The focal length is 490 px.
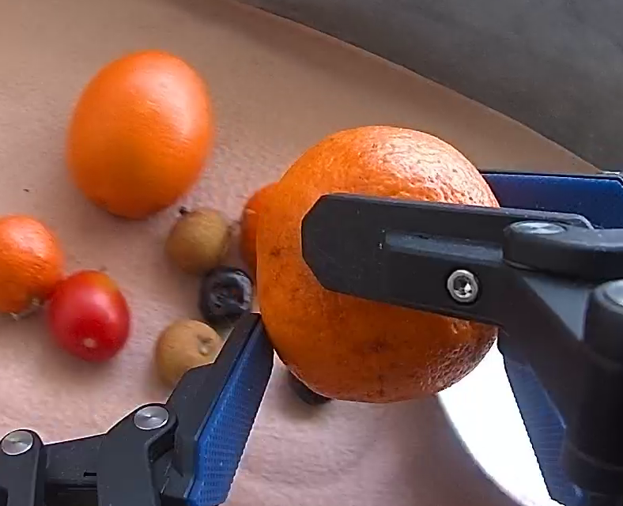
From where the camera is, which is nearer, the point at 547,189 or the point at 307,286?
the point at 307,286

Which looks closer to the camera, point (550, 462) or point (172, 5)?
point (550, 462)

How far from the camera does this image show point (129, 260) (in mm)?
194

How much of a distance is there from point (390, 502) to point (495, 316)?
14.7cm

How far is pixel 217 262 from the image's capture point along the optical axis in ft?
0.64

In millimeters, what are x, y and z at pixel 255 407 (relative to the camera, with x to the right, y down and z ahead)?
(-13, 35, 106)

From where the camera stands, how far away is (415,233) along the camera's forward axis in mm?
78

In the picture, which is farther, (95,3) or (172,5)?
(172,5)

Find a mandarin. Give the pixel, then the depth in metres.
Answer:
(16,263), 0.146 metres

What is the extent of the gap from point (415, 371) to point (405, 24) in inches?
9.89

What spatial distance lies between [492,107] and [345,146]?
0.930ft

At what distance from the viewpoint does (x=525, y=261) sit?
0.06 meters

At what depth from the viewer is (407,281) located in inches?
2.96

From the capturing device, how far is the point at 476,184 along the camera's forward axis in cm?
10.7

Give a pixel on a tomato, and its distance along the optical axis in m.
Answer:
(89, 315), 0.154 m

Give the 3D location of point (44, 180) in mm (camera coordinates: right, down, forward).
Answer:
(-121, -28, 193)

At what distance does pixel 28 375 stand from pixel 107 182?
0.08 m

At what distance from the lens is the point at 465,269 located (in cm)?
6.6

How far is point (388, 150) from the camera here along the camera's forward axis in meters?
0.11
